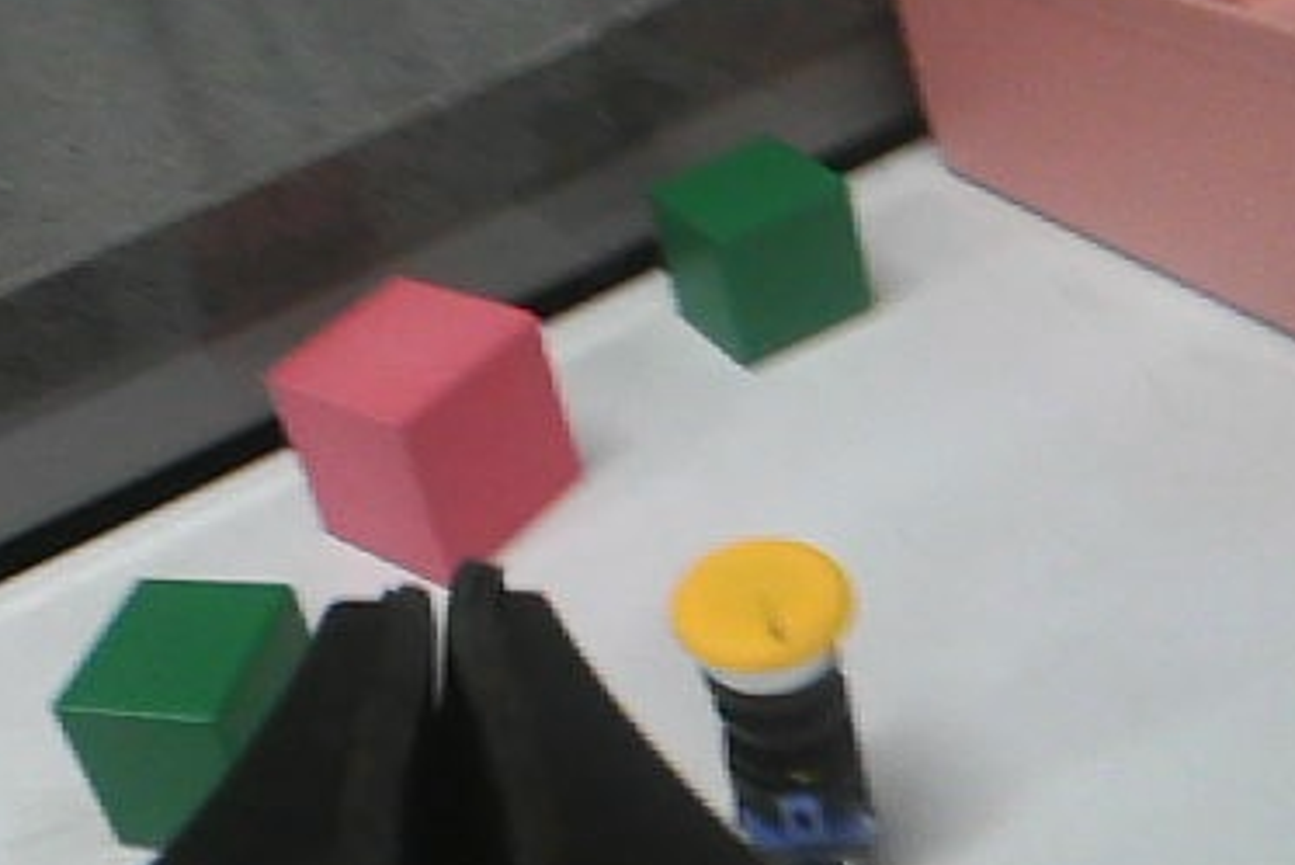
<question>Quick check: the yellow-orange cap wider than 0.01 m?</question>
<answer>yep</answer>
